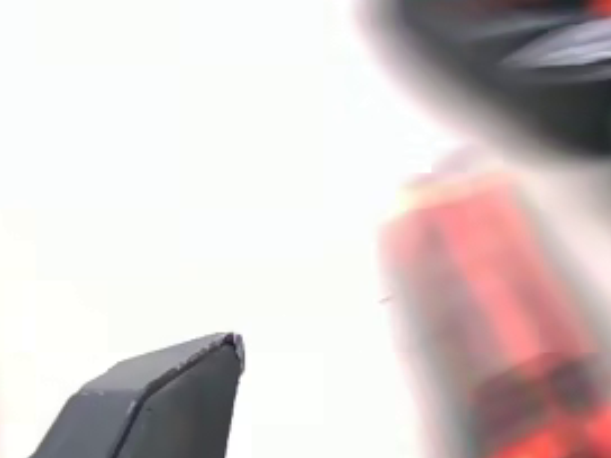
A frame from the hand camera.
How much deeper does the spot at (254,216) sit in the image than the knife located at (535,429)? Answer in a sentence.
=> The difference in camera distance, the spot at (254,216) minus the knife located at (535,429), is 9.4 cm.
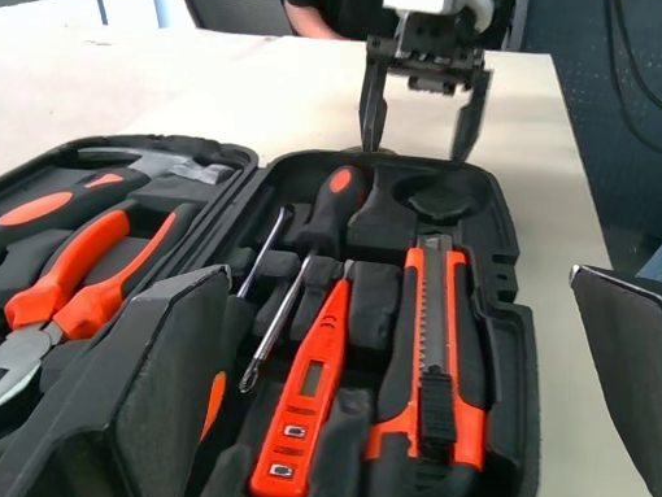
How much deeper does the spot at (322,297) sit in the image than the spot at (166,488)? Answer in a sentence.
=> The difference in camera distance, the spot at (322,297) minus the spot at (166,488), is 15.4 cm.
